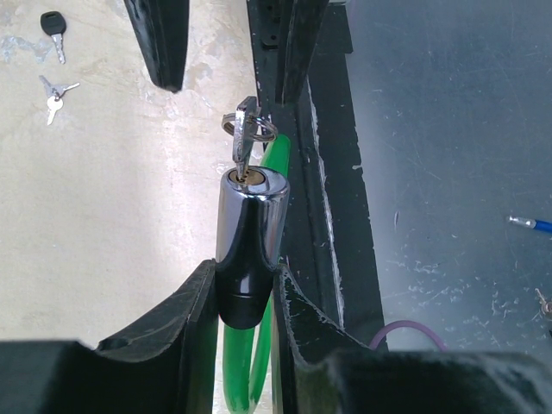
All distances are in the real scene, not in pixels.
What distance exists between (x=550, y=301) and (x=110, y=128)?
1.813 feet

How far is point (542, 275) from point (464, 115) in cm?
21.4

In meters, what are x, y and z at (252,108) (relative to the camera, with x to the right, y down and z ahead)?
(-0.007, -0.029, 0.109)

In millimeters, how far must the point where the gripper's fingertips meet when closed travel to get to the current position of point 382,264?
310

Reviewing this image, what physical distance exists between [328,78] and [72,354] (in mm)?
462

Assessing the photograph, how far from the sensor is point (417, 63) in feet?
1.55

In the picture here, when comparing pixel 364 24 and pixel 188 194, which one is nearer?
pixel 188 194

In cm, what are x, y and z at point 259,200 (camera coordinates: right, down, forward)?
(-0.5, -0.2, 10.7)

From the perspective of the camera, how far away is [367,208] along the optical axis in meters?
0.43

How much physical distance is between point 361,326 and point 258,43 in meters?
0.35

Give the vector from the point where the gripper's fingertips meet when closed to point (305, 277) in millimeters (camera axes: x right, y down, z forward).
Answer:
(45, 53, 266)

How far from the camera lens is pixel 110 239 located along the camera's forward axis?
1.309ft

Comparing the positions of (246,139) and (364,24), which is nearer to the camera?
(246,139)

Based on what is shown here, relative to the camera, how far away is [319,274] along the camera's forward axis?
1.363ft

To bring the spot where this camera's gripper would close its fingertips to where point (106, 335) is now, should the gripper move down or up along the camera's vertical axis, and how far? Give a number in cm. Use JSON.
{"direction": "down", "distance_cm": 10.9}

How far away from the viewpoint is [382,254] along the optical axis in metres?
0.43

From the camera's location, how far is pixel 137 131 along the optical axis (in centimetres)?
42.2

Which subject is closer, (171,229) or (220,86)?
(171,229)

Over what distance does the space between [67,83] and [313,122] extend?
29.0 centimetres

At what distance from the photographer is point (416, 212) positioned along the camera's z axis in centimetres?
44.0

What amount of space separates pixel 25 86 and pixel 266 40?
28.5 cm

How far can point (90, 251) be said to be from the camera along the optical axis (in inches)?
15.53

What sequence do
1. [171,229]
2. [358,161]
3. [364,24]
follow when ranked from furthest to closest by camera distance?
[364,24] → [358,161] → [171,229]

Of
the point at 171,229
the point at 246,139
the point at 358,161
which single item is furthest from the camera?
the point at 358,161

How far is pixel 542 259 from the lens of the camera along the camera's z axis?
17.66 inches

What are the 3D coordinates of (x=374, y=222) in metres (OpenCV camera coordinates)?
(0.114, 0.017, 0.432)

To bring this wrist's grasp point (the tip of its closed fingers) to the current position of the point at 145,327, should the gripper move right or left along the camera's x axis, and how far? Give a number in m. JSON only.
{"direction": "left", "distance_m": 0.017}
